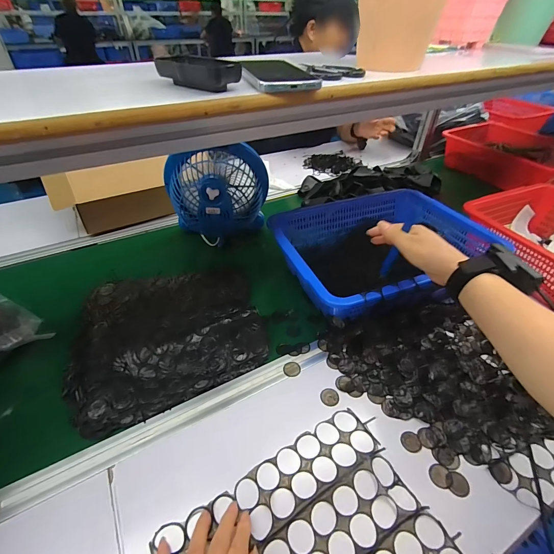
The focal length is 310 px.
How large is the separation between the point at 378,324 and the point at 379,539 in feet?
0.992

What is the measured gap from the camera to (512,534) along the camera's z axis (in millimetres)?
357

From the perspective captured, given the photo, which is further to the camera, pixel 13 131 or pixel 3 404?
pixel 3 404

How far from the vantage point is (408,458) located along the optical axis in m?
0.416

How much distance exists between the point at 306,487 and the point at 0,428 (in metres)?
0.497

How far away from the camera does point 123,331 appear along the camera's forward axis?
22.03 inches

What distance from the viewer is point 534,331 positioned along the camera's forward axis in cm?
31.1

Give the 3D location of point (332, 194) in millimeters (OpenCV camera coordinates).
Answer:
(160, -236, 898)

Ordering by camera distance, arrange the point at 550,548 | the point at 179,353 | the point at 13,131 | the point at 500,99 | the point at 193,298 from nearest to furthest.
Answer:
the point at 13,131 → the point at 179,353 → the point at 193,298 → the point at 550,548 → the point at 500,99

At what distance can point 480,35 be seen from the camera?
27.39 inches

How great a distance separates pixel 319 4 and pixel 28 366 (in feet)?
3.985

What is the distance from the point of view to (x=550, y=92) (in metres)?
1.602

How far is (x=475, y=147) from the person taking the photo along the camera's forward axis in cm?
98.8

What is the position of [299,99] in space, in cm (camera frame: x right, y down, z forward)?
(2.8, -21.7, 38.4)

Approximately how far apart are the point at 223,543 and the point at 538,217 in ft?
3.129

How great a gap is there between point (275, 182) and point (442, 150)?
26.18 inches

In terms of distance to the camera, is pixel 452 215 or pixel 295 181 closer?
pixel 452 215

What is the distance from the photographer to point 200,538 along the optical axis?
33.8cm

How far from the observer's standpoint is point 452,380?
19.02 inches

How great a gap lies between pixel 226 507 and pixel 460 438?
32.0 cm

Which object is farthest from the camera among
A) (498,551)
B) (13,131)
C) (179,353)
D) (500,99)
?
(500,99)

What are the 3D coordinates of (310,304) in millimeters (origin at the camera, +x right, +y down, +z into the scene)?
(65, 53, 607)

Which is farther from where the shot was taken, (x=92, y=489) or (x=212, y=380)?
(x=212, y=380)
